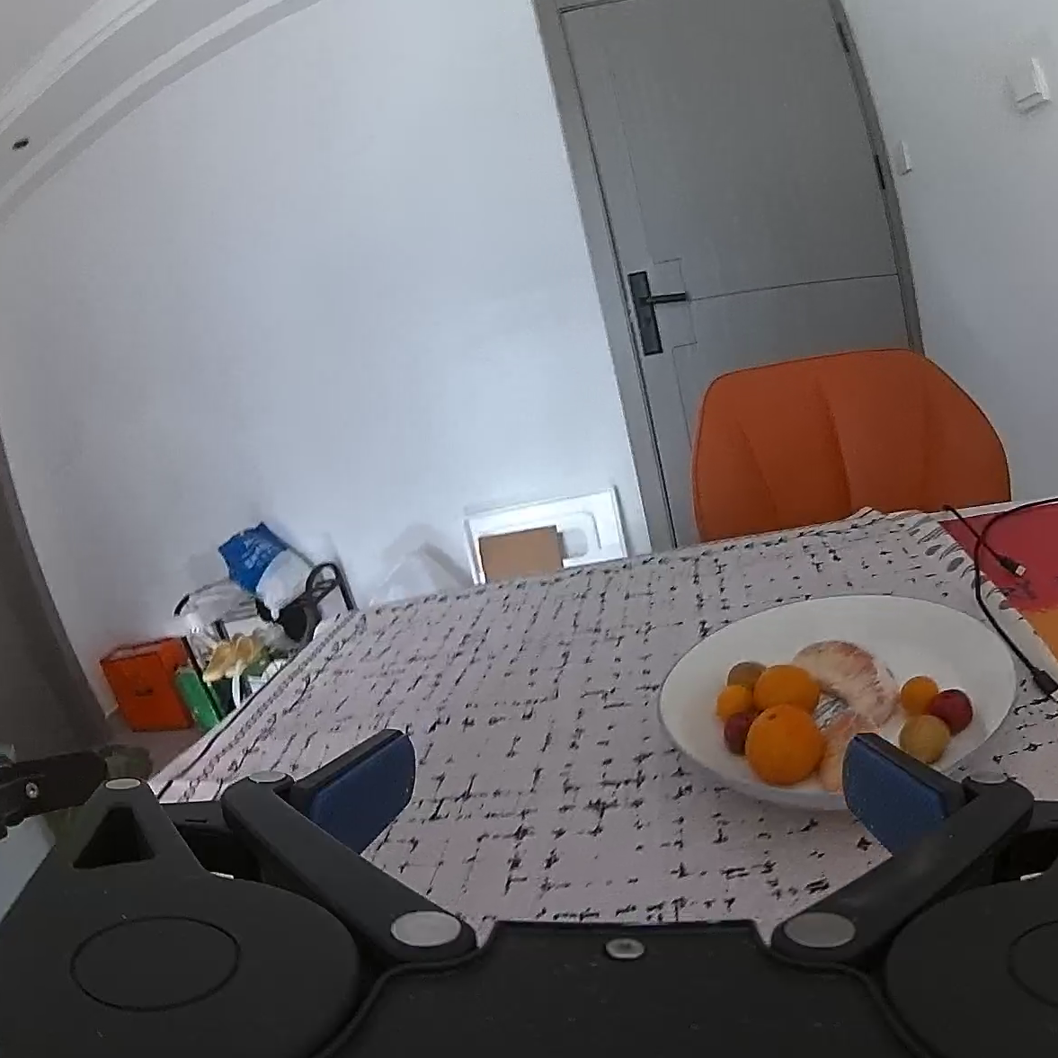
Operator: Is the 2.7 cm finger gap too small to fit the small orange fruit located at (783, 742)? Answer yes or no.
Robot: yes
Operator: The small orange fruit located at (783, 742): which way does the small red fruit located at (953, 706) have to move to get there, right or left?
Robot: left
Operator: Which lateral direction should the white plate located at (912, 636) be displaced in so that it is horizontally centred in the frame, the camera remaining stationary?
Robot: left
